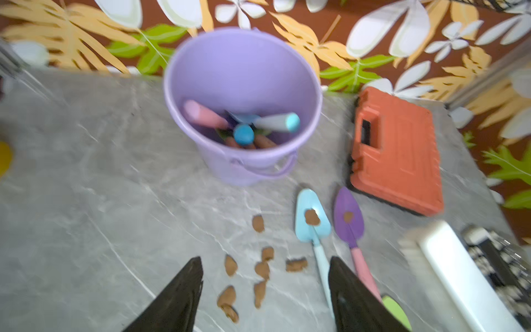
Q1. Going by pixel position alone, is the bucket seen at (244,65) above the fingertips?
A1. Yes.

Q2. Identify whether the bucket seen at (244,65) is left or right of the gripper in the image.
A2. Left, judging by the image.

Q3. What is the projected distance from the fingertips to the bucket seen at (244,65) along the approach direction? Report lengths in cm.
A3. Something like 29.2 cm.

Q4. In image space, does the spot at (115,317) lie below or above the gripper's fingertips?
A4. In the photo, the spot at (115,317) is below the gripper's fingertips.

